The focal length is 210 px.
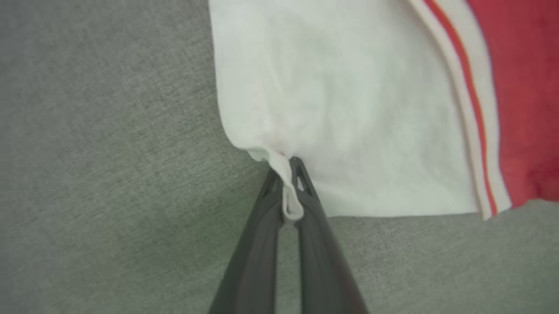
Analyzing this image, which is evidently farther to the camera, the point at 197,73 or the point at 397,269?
the point at 397,269

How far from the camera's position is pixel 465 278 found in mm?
115

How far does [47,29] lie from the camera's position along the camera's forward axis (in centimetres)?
8.5

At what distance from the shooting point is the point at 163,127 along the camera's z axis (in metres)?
0.092

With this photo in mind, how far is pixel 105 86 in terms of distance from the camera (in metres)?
0.088

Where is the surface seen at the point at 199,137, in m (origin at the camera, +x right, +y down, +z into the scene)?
(-0.034, -0.005, 0.092)

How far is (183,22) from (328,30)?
0.194 feet

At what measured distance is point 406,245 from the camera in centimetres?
10.7

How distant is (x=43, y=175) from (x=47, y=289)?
67 millimetres

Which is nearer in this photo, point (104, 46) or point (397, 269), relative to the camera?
point (104, 46)

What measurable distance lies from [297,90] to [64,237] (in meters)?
0.134

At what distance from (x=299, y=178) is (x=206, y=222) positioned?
0.161ft

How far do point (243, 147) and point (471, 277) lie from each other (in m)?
0.148

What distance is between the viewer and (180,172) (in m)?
0.095

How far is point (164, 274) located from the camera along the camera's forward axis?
104mm

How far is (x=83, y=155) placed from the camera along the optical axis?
93 millimetres

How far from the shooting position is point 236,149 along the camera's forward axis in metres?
0.093

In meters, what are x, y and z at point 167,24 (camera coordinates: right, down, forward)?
(-0.046, -0.051, 0.085)

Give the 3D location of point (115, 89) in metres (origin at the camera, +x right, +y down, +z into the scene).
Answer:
(-0.070, -0.026, 0.089)

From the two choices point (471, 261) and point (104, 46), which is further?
point (471, 261)

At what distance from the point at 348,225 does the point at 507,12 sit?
119 millimetres
